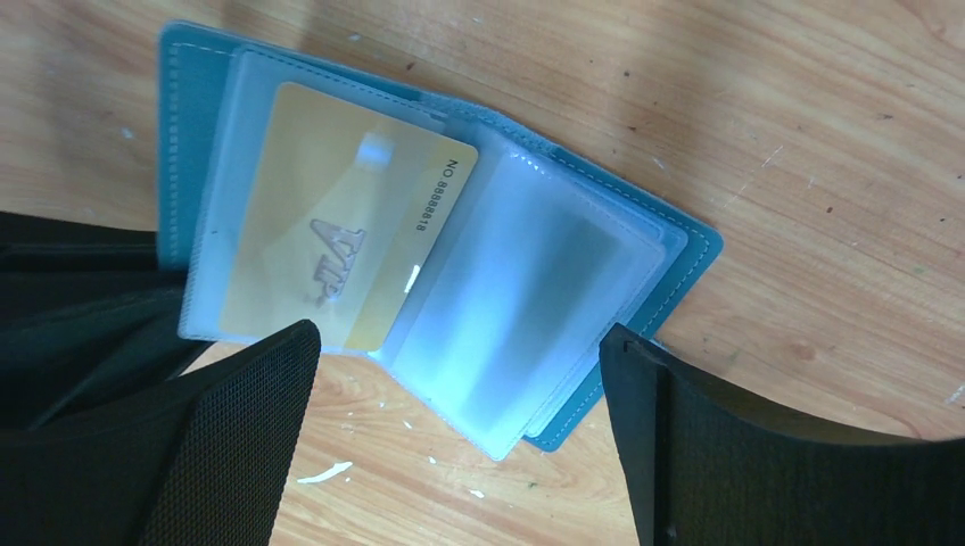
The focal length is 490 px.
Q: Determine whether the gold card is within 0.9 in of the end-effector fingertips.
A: Nope.
